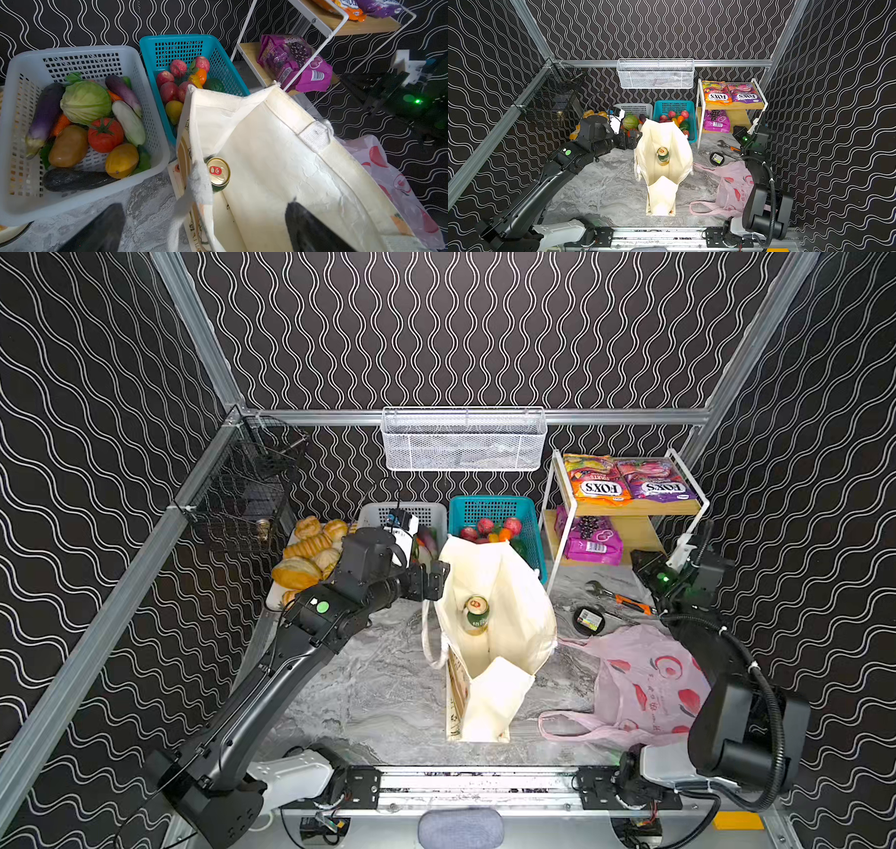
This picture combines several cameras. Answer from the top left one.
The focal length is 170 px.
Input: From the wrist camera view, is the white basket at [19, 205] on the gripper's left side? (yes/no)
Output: Yes
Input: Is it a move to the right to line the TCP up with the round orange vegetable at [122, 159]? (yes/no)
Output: No
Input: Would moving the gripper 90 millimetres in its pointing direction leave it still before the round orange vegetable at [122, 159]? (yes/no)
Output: Yes
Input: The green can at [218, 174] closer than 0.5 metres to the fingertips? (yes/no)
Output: Yes
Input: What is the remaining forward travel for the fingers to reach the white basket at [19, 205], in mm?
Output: 125 millimetres
